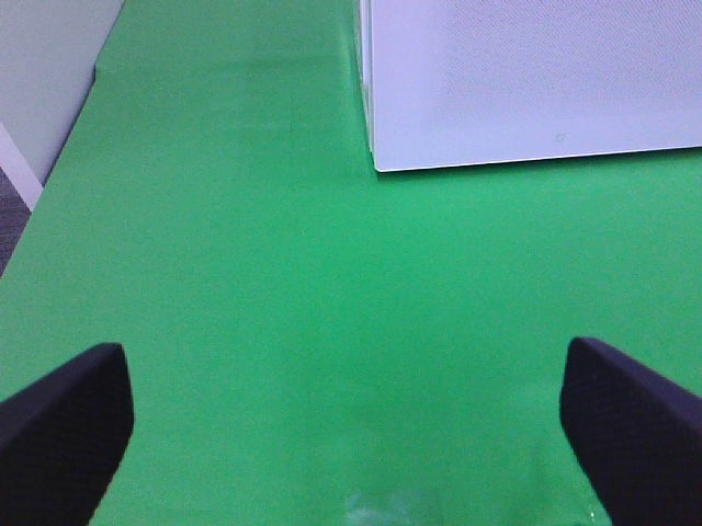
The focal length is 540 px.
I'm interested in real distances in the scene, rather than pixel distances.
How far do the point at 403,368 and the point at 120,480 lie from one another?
0.212 m

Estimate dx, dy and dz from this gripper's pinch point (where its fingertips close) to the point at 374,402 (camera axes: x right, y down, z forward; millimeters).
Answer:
(19, 88, 277)

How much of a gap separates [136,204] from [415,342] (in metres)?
0.317

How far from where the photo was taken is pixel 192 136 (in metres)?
0.622

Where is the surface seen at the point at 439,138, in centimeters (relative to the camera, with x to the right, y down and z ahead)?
(8.8, -9.8, 52.9)

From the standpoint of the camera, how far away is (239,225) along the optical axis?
1.724 ft

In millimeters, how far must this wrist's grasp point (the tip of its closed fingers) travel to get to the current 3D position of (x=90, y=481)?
54

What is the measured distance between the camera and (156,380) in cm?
42.0

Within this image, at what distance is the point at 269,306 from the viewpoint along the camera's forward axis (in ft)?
1.510

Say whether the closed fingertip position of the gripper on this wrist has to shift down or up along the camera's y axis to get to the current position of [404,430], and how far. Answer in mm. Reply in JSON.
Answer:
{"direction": "down", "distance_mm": 103}

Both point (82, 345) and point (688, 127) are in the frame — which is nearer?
point (82, 345)

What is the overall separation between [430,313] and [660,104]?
308 mm

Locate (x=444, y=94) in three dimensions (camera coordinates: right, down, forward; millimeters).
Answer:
(87, -132, 494)

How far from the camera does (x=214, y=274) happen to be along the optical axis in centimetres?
48.6

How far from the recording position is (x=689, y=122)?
0.539 m

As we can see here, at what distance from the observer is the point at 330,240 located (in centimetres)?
50.5

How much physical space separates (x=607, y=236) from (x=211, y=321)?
0.358 m

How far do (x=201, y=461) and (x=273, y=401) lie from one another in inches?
2.46

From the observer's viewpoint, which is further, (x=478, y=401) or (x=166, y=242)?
(x=166, y=242)

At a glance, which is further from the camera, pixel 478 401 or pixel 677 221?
pixel 677 221

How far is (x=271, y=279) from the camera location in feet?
1.571

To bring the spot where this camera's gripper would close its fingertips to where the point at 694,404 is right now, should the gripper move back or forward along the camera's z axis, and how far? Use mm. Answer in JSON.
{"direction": "back", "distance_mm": 31}

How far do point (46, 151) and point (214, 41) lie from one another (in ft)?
0.930

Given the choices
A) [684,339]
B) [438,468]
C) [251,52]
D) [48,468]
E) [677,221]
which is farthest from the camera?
[251,52]

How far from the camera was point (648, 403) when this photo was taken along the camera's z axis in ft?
0.301

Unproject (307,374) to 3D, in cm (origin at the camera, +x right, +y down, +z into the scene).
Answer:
(-3.2, 10.4, 41.6)

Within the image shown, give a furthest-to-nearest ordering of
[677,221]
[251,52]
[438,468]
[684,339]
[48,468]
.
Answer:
[251,52] > [677,221] > [684,339] > [438,468] > [48,468]
